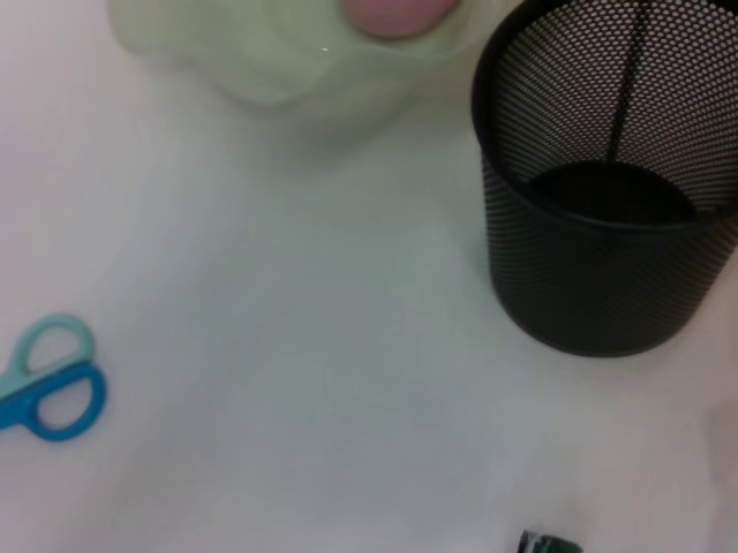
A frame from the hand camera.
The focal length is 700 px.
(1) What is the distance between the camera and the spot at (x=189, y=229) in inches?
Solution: 12.2 inches
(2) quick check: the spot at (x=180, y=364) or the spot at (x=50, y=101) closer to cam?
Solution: the spot at (x=180, y=364)
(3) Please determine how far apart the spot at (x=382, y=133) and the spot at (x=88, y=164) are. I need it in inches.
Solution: 5.6 inches
